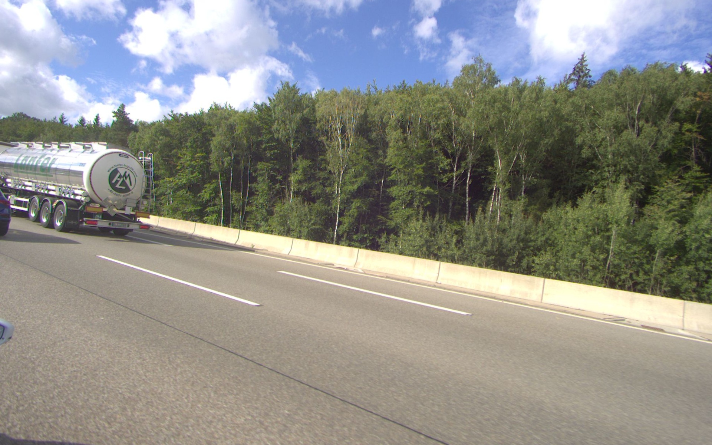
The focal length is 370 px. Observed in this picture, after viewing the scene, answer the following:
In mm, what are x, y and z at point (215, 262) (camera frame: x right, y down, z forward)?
(-4502, 919, 11586)

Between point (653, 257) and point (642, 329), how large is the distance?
18.3 meters

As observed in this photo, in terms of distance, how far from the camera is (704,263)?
22.6m

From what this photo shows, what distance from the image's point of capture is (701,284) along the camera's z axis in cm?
2409

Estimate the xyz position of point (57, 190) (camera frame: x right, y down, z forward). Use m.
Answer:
(-12.26, -1.66, 14.95)

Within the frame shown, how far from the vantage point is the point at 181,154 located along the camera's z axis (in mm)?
53633

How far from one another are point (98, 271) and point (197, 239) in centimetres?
1230

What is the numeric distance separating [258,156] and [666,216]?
4573 centimetres

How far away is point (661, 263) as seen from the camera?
22.7m

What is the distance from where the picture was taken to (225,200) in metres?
51.4

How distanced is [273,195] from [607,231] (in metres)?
35.5

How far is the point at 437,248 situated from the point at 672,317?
19.3 meters

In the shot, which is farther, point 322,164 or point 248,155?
point 248,155

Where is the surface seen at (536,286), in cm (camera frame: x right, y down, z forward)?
(589, 173, 1208)

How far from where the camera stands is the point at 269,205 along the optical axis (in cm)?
4612

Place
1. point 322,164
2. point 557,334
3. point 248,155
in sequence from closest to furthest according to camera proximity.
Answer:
point 557,334 → point 322,164 → point 248,155

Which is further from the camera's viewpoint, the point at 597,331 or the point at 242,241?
the point at 242,241

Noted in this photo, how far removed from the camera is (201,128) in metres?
53.5

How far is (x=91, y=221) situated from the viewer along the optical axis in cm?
1409

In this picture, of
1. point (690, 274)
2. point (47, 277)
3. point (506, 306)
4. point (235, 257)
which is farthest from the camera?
point (690, 274)

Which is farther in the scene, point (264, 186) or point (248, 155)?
point (248, 155)

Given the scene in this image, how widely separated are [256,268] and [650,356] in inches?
387

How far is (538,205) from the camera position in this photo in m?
32.0
